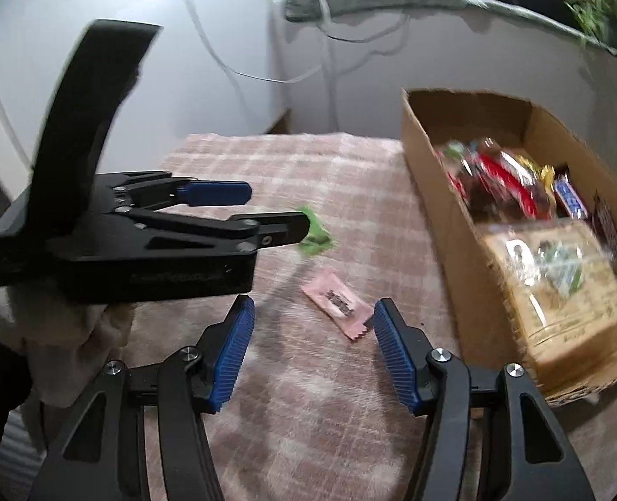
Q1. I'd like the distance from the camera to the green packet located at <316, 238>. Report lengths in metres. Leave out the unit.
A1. 0.196

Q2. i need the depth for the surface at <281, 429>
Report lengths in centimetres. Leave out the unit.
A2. 11.9

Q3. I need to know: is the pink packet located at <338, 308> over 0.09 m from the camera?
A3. yes

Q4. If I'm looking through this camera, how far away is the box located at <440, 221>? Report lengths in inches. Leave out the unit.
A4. 5.9

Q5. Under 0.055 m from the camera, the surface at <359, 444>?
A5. no

